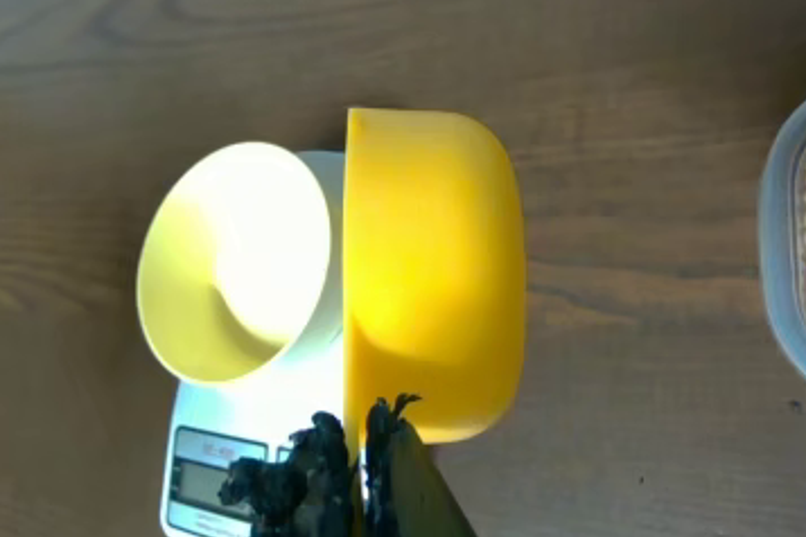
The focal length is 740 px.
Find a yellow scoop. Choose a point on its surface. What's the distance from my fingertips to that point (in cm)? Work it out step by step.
Where the fingertips would meet: at (334, 490), depth ≈ 9.5 cm
Yellow scoop: at (430, 192), depth ≈ 11.4 cm
Forward = object depth - fingertip depth = 11.4 - 9.5 = 1.9 cm
Right of the fingertips ≈ 1.5 cm
Down from the fingertips ≈ -3.9 cm
Straight-line distance = √(forward² + right² + down²) = √(1.9² + 1.5² + (-3.9)²) = 4.6 cm
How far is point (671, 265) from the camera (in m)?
0.319
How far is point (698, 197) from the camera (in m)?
0.322
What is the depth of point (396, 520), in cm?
7.1
